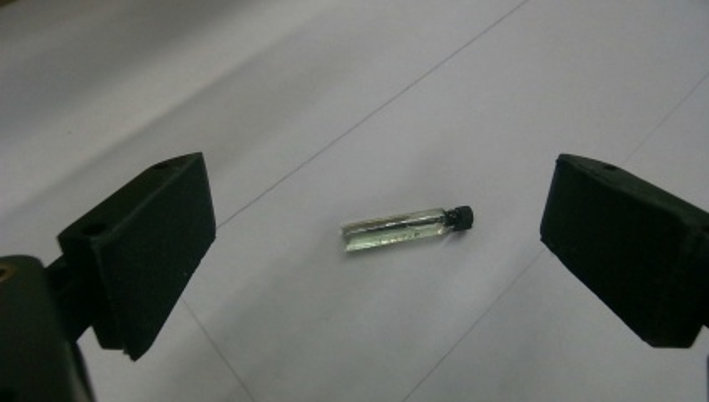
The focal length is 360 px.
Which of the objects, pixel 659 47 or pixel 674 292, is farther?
pixel 659 47

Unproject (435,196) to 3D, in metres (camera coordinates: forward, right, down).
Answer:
(0.152, 0.034, -0.002)

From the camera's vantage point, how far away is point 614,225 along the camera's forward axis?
72 mm

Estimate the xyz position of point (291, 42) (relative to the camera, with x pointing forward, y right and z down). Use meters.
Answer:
(0.179, -0.031, -0.078)

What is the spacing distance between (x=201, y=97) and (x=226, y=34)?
39 millimetres

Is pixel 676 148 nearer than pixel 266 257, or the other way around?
pixel 266 257

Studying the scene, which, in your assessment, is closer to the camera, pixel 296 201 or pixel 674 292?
pixel 674 292

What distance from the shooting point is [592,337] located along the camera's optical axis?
135 millimetres

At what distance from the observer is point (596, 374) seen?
0.13 meters

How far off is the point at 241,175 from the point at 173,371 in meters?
0.08

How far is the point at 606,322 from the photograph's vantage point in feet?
0.45

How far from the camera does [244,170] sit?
0.15 m

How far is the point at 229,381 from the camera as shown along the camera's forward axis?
0.12 metres

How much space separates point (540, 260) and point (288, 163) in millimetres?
111

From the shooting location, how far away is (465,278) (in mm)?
141

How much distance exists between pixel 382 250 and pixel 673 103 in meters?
0.16

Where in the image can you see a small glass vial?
(407, 228)

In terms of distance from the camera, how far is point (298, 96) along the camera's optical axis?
0.17m
